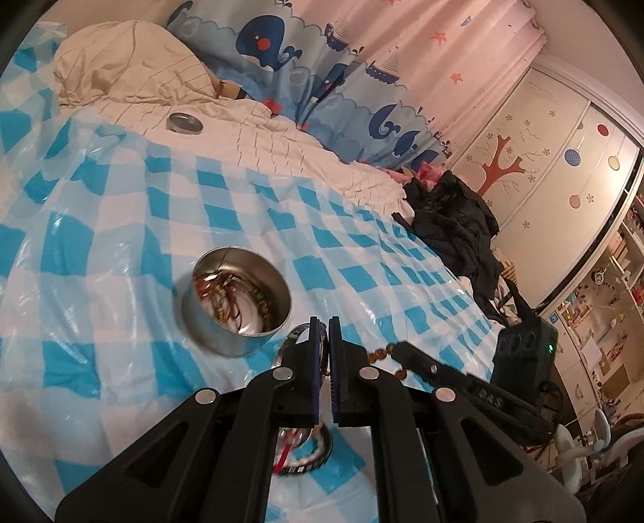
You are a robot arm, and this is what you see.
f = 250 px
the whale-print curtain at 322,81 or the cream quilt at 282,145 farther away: The whale-print curtain
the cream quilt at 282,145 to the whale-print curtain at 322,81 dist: 17.8 inches
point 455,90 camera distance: 40.3 inches
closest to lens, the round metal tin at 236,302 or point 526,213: The round metal tin at 236,302
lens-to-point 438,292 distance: 25.0 inches
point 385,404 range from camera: 2.5 inches
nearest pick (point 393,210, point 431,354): Point 431,354
